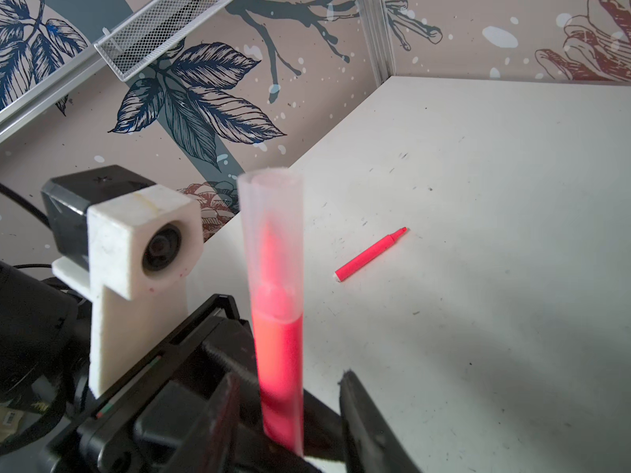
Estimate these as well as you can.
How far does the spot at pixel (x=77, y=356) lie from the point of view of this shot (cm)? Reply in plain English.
Looks like 14.2 cm.
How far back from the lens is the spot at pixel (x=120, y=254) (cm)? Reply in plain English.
Depth: 7.7 cm.
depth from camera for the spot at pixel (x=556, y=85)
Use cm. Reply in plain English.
I'd say 45.4 cm.
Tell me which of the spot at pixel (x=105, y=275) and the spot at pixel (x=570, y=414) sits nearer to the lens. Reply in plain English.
Going with the spot at pixel (x=105, y=275).
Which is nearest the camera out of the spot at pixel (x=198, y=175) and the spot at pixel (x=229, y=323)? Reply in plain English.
Should be the spot at pixel (x=229, y=323).
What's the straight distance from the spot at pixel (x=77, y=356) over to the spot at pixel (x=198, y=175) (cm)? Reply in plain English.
roughly 51.4 cm
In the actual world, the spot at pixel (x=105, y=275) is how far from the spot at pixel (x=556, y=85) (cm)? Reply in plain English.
Roughly 62.4 cm in a straight line.
